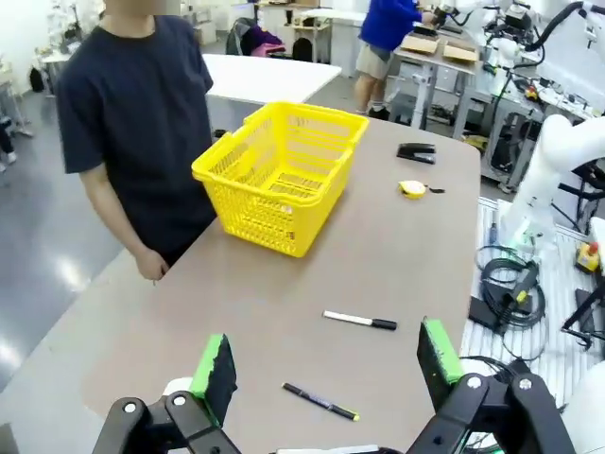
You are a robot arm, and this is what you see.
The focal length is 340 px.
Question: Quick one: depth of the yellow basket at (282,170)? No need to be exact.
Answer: 36 in

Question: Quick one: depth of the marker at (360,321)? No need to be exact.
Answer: 24 in

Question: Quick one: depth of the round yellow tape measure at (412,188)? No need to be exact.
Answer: 34 in

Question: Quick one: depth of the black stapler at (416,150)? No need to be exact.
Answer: 38 in

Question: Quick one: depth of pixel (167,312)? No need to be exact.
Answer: 24 in

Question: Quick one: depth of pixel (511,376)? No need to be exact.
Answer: 25 in

